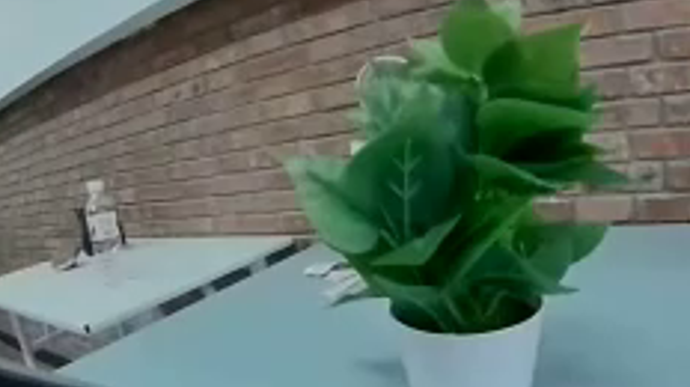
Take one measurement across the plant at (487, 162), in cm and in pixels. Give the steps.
Actual size ≈ 16.8 cm
Edges: (345, 263), (591, 90)
Size in the image = √((591 − 345)² + (263 − 90)²) = 301 px
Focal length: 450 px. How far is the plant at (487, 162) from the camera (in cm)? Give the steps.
Depth = focal length × actual size ÷ size in the image = 450 × 16.8 ÷ 301 = 25.1 cm
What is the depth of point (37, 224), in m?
1.929
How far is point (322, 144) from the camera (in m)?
1.024
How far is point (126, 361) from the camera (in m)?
0.501
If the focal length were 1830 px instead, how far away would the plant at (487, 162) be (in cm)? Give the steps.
Depth = focal length × actual size ÷ size in the image = 1830 × 16.8 ÷ 301 = 102.1 cm
